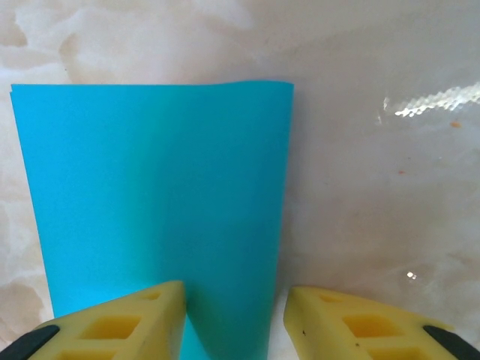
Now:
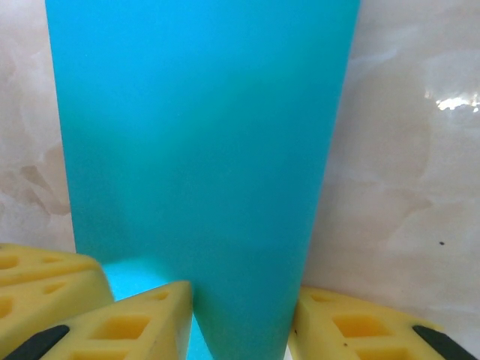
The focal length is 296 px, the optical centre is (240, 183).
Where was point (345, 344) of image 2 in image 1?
on the gripper
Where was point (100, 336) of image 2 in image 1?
on the gripper
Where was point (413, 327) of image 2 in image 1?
on the gripper
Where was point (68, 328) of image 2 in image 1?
on the gripper
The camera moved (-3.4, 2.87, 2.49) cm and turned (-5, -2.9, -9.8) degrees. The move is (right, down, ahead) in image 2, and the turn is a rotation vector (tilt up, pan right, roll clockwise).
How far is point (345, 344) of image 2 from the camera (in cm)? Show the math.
Same point in image 1: it moves with the camera, so can't triangulate
Estimated depth ≈ 5.7 cm
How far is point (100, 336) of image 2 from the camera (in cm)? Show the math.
Same point in image 1: it moves with the camera, so can't triangulate
Estimated depth ≈ 6.5 cm
